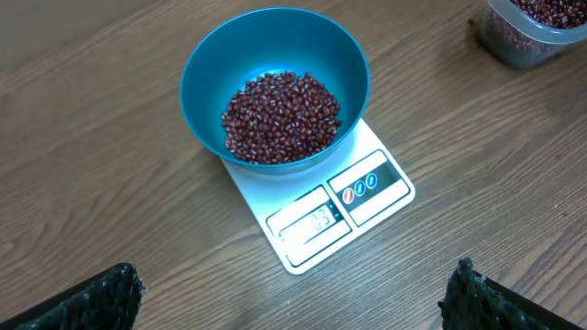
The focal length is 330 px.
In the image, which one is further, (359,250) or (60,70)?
(60,70)

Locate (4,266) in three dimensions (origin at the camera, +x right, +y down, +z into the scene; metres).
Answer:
(-0.307, 0.108, 0.345)

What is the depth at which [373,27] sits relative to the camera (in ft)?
1.417

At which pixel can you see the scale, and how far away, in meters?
[325, 217], 0.321 meters

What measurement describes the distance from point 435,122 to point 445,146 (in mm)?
31

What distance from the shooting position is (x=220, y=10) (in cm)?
46.7

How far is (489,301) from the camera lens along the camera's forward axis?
7.5 centimetres

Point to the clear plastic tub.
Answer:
(541, 28)

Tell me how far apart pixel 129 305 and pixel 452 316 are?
92mm

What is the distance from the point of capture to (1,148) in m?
0.405

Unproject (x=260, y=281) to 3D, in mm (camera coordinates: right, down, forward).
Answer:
(-33, 115, 319)

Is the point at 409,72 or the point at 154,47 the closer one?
the point at 409,72

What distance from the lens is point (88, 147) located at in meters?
0.395

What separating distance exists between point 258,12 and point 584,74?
0.389 metres

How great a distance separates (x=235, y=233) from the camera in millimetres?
340

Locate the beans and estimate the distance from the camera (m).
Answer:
(281, 115), 0.330 m

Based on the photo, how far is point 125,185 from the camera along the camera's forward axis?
1.217 ft

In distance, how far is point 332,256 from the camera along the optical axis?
323mm

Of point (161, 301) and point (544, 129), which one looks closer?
point (161, 301)

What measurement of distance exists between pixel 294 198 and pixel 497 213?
0.683ft

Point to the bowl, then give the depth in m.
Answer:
(202, 78), 0.316 m
